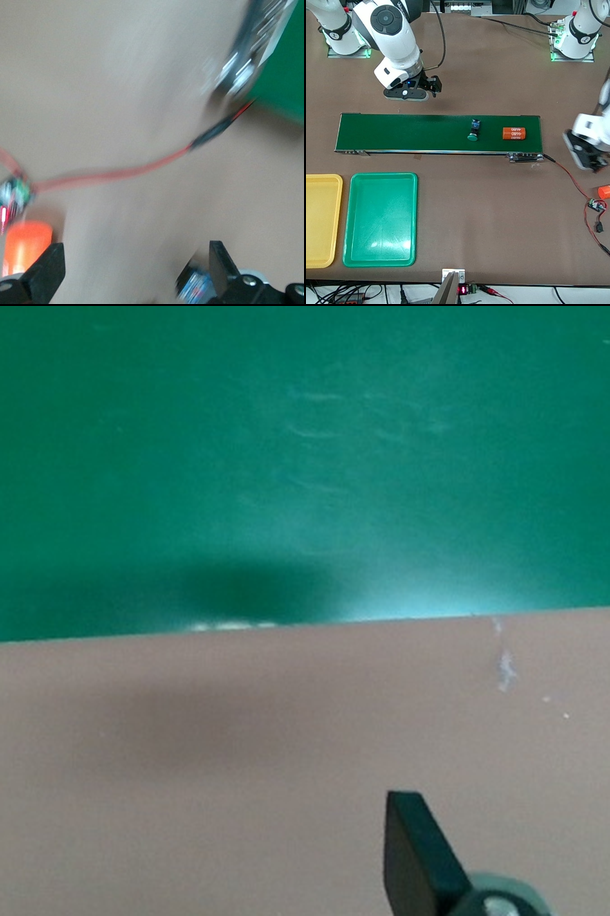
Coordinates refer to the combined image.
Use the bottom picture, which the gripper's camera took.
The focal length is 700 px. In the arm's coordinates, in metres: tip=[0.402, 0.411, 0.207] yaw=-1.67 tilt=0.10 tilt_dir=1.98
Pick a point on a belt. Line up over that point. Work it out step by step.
Belt: at (336, 444)
Spot straight below the gripper: (243, 600)
Offset right in the image: about 0.043 m
Offset up in the image: about 0.083 m
Image right, in the arm's axes = (cos(yaw), sin(yaw)) = (cos(-1.67), sin(-1.67)) = (-0.099, -0.995)
Image up, in the arm's axes = (-sin(yaw), cos(yaw)) = (0.995, -0.099)
Move = offset right * image right + offset up * image up = 0.043 * (-0.099, -0.995) + 0.083 * (0.995, -0.099) = (0.078, -0.051) m
New position = tip + move = (0.402, 0.411) + (0.078, -0.051) = (0.480, 0.360) m
Distance to move = sqrt(0.078^2 + (-0.051)^2) = 0.093 m
Lined up before the move (within 0.02 m)? 0.093 >= 0.02, so no
